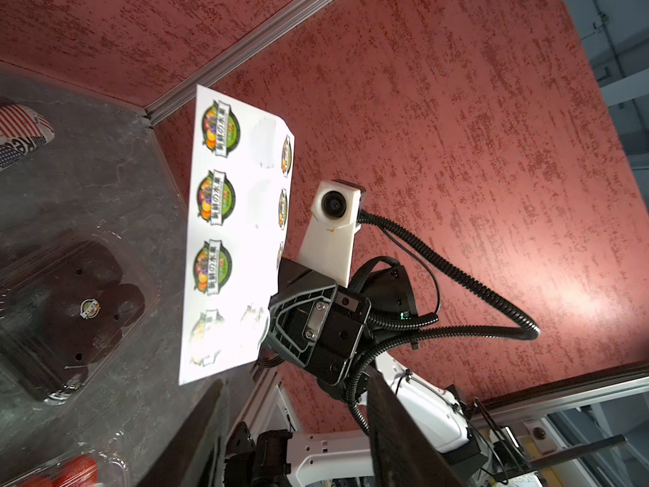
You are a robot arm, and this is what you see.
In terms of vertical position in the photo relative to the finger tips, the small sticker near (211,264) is further up.
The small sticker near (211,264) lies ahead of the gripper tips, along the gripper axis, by 47 mm.
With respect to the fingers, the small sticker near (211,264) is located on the left.
